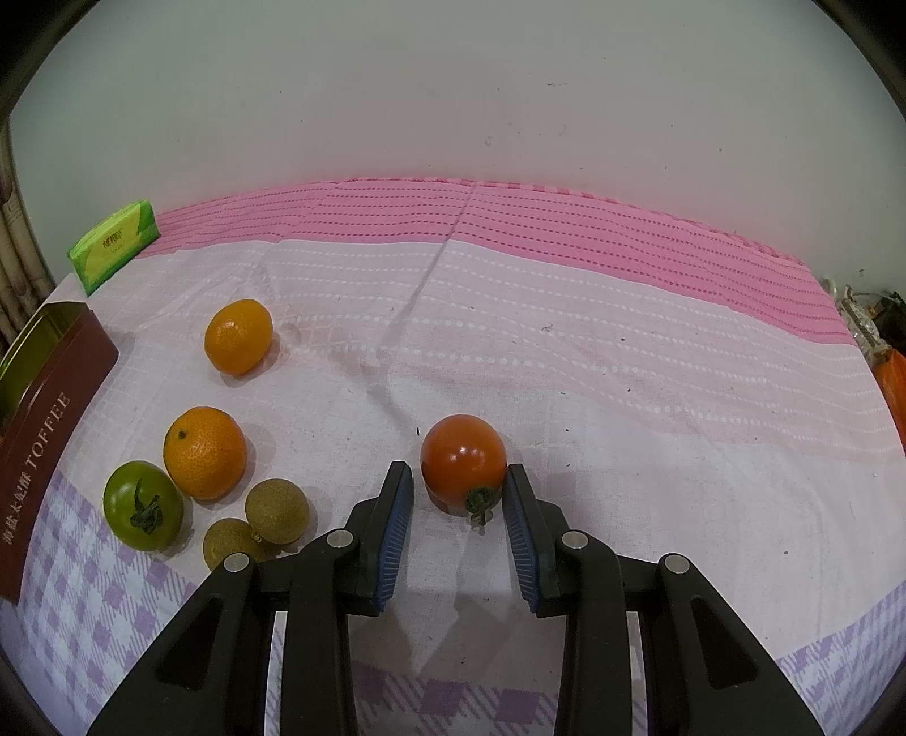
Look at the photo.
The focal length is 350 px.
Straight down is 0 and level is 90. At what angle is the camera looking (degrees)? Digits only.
42
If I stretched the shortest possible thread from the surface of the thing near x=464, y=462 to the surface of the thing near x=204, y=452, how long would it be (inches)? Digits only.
3
